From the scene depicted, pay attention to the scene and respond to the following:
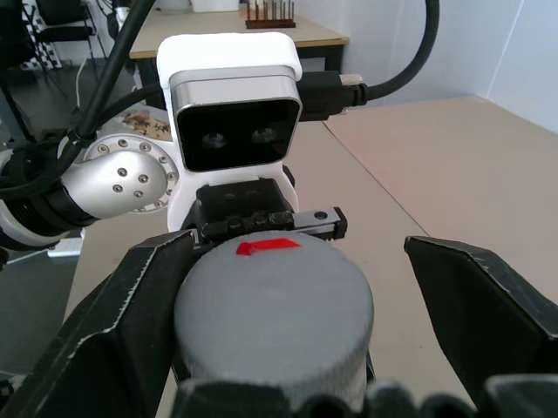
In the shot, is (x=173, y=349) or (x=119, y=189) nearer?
(x=173, y=349)

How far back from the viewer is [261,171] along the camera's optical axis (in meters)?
0.149

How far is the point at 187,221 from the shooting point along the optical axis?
0.487 ft

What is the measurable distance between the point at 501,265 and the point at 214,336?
0.061 m

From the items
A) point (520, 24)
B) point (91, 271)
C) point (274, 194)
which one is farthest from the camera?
point (520, 24)

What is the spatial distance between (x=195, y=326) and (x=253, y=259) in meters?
0.022

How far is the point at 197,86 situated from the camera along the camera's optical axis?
0.104 metres

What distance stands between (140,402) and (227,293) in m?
0.027

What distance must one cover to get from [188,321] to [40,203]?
0.183 m

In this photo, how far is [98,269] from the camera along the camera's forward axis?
35.1 centimetres

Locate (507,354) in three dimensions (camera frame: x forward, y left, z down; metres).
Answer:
(0.063, -0.043, 0.027)

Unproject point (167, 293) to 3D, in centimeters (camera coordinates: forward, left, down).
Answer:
(7.5, 2.4, 1.8)

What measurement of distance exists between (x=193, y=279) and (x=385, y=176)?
0.463 metres

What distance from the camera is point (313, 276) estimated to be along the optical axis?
0.272ft

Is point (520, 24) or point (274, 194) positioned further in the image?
point (520, 24)

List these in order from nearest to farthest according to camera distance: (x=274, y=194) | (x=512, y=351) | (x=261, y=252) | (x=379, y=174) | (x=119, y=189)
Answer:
1. (x=512, y=351)
2. (x=261, y=252)
3. (x=274, y=194)
4. (x=119, y=189)
5. (x=379, y=174)

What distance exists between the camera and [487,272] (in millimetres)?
69

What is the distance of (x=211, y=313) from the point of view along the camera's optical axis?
0.248 feet

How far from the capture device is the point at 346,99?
13.7cm

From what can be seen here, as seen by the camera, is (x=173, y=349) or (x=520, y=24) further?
(x=520, y=24)

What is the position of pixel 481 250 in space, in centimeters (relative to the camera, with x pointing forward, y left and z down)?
(7.6, -4.5, 0.9)

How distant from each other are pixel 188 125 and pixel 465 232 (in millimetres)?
392

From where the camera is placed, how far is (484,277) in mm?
68
